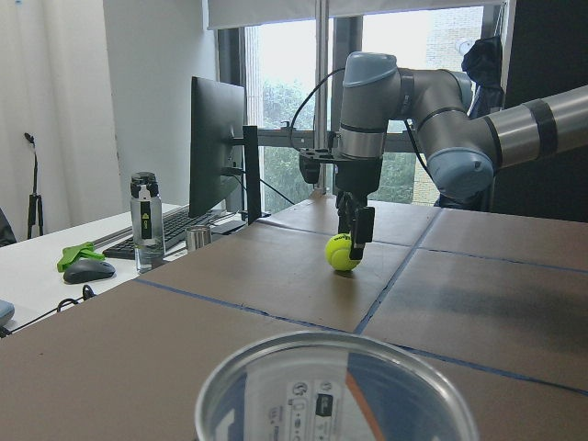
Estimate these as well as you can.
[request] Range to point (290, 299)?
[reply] 66.6 cm
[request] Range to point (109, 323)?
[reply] 58.8 cm
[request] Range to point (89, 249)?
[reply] 115.5 cm
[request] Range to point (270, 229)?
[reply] 105.4 cm
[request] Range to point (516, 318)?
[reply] 60.7 cm
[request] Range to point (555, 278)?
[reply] 74.5 cm
